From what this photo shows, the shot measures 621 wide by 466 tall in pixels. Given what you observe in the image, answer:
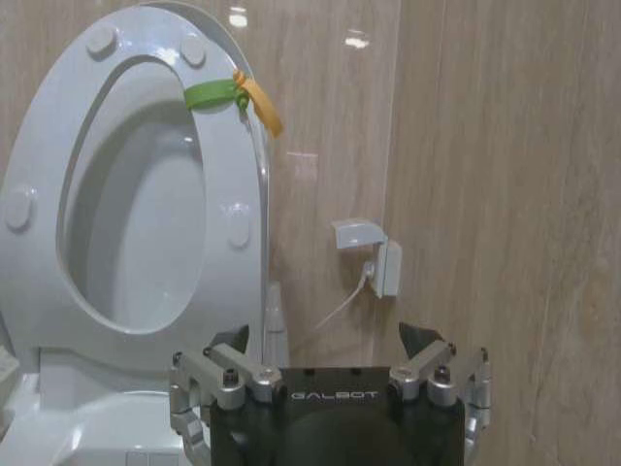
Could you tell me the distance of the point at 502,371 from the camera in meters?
0.425

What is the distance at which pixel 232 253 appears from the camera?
1.399 feet

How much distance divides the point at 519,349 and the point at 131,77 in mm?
621

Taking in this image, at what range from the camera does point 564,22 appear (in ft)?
1.155

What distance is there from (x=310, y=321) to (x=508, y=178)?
1.832 feet

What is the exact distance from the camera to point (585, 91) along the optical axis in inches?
12.70

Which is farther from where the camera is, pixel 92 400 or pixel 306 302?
pixel 306 302

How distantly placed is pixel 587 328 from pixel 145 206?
60.9cm

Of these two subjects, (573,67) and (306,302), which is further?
(306,302)

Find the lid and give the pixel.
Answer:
(136, 223)

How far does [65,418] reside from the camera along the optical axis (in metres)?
0.457

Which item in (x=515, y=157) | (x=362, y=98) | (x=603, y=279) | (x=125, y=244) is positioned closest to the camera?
(x=603, y=279)

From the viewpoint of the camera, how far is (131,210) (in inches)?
20.77

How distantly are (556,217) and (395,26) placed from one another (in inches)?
23.99

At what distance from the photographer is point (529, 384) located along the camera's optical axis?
37.8cm

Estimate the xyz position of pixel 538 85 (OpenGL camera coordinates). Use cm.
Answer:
(27.6, 14.3, -38.5)

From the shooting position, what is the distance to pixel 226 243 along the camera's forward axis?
1.399 feet

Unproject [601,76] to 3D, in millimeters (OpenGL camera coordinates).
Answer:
(282, 121, -308)
